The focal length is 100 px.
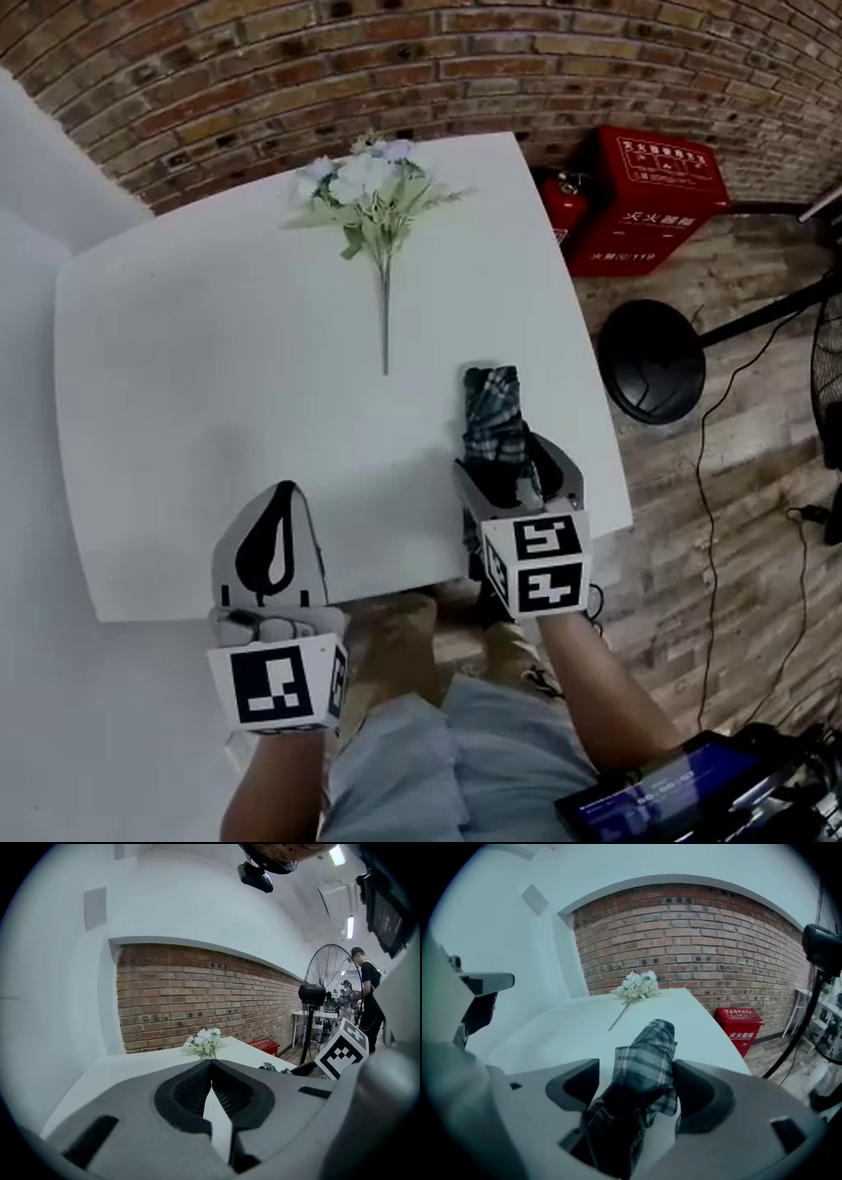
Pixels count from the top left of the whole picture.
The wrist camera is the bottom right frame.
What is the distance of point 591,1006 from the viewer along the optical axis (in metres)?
0.428

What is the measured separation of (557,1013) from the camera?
0.427 metres

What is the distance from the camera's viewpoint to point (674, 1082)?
94 millimetres

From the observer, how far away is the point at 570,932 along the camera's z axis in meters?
0.585

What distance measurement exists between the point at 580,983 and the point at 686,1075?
2.887 feet

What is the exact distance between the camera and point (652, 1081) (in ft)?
0.269

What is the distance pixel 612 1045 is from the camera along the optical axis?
7.76 inches

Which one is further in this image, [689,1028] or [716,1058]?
[689,1028]

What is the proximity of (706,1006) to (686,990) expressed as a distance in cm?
41.1

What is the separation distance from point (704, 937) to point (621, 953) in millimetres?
592

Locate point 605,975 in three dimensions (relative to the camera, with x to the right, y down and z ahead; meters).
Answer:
(-0.230, -0.274, 0.733)

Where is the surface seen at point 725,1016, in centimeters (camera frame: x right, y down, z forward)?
(63.3, 4.1, 56.1)

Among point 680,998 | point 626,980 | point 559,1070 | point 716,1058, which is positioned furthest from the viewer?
point 626,980

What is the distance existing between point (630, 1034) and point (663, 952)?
61.2cm

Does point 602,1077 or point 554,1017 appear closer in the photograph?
point 602,1077

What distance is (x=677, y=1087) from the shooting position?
0.088 meters

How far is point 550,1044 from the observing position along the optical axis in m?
0.216

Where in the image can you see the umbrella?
(645, 1057)
